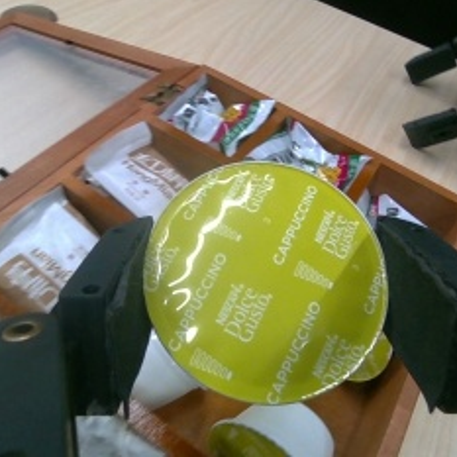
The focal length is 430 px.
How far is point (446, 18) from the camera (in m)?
0.549
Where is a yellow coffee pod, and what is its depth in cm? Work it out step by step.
Pixel: (265, 273)
Edge pixels: (264, 163), (264, 403)
Apparent size = 403 - 163 = 240 px
Actual size ≈ 4.8 cm
Depth = focal length × actual size / apparent size = 430 × 4.8 / 240 = 8.6 cm
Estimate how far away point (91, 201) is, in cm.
20.9
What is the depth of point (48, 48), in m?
0.333
